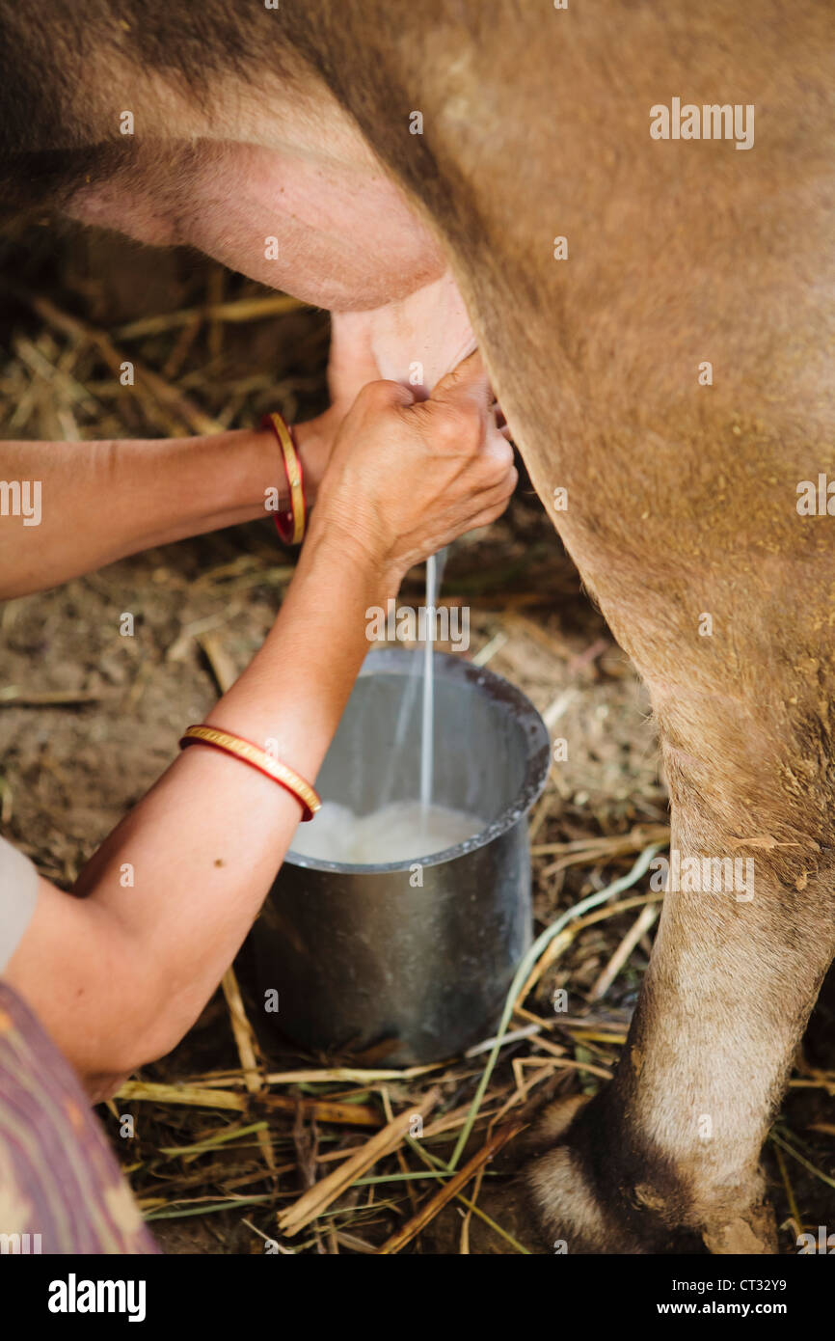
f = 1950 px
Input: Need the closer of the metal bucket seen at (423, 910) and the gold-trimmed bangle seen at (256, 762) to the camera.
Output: gold-trimmed bangle
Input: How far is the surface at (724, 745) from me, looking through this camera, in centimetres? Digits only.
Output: 88.1
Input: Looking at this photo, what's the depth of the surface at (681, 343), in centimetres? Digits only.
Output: 77.6
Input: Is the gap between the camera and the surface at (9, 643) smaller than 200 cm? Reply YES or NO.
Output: YES
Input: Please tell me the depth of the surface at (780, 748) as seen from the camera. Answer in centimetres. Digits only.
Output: 86.5
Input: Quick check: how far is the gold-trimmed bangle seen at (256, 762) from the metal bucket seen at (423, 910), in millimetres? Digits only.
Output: 242
